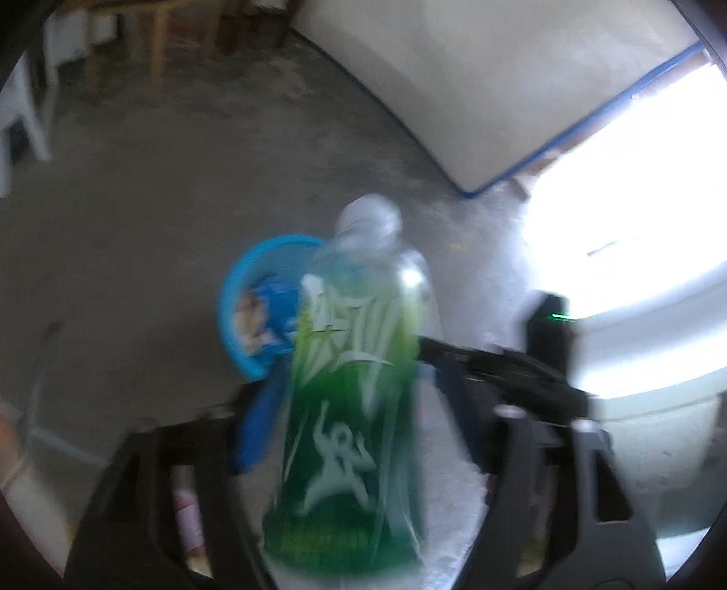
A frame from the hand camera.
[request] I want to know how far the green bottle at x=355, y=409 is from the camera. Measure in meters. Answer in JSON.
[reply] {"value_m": 0.090}
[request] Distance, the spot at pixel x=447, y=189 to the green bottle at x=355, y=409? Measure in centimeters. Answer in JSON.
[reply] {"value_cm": 109.5}
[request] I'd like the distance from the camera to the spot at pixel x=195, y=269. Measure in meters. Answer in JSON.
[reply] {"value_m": 0.534}
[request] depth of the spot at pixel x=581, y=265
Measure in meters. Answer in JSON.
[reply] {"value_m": 1.676}
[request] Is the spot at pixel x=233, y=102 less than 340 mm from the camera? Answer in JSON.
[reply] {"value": false}
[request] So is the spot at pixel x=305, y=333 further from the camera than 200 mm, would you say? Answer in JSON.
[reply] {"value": false}
